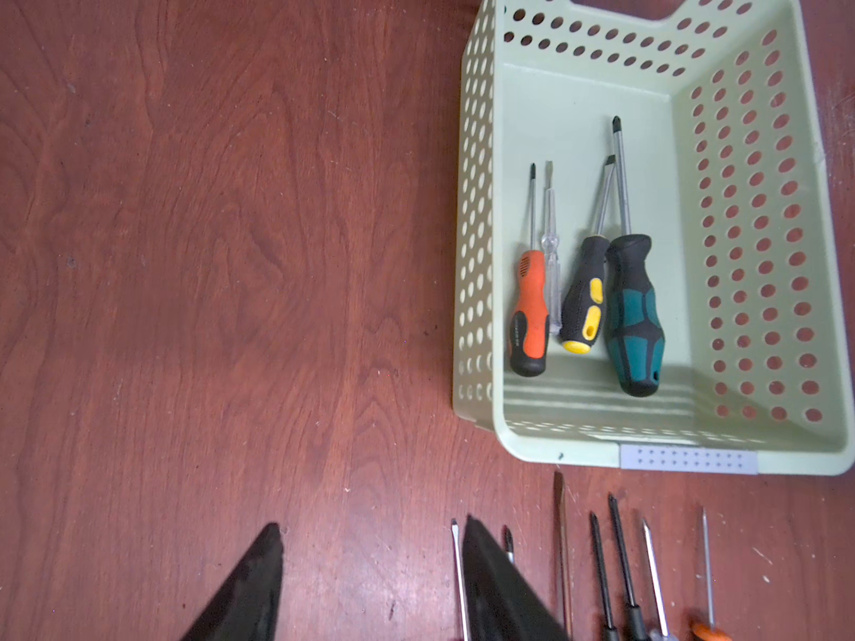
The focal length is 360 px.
Query: The teal-and-black screwdriver at (635, 335), left or right of the fingertips, and how much (meters)?
Result: right 0.177
Query: Measure how far the pale green perforated bin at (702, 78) is from the gripper's fingertips. [meters] Digits only.
Result: 0.407
Query: State the lateral offset of the orange-and-black screwdriver at (528, 330) with respect to the gripper tips. [meters]
Result: right 0.101
Query: Which side of the fingers is the black-and-yellow screwdriver at (584, 297) on, and how far over (meters)?
Result: right 0.147
Query: How far must you still advance to be level with the teal-and-black screwdriver at (635, 335) (meters)? Digits only.
Result: 0.156
Query: From the fingertips, how far forward (along the gripper axis) is the black-and-yellow screwdriver at (584, 297) (meters)? Digits only.
Result: 0.173
